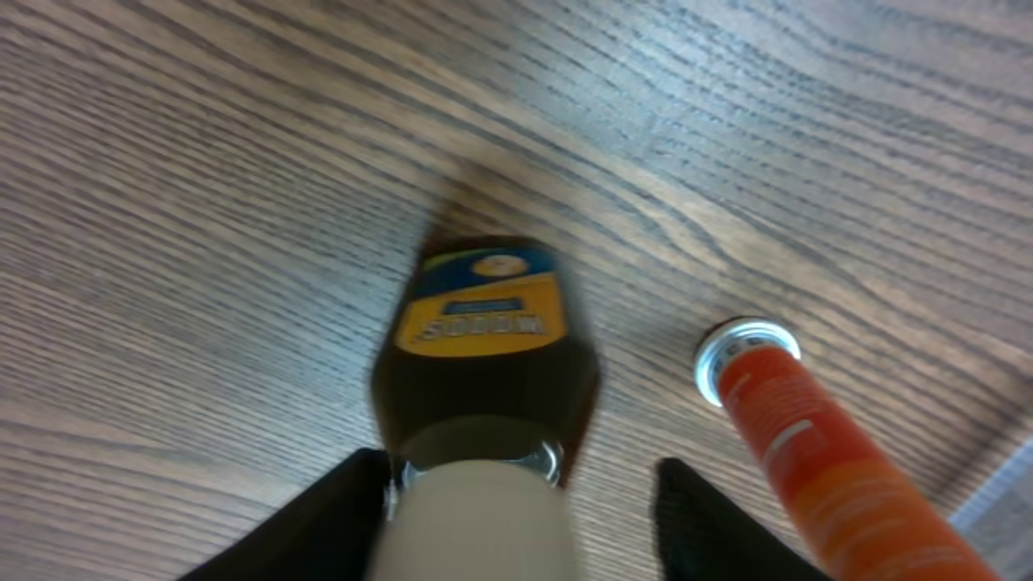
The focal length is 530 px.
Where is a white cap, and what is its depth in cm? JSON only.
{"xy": [478, 526], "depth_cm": 6.5}
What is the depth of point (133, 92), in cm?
13.9
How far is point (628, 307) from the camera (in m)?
0.170
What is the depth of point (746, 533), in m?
0.065
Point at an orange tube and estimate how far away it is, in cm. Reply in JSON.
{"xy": [880, 538], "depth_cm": 10.3}
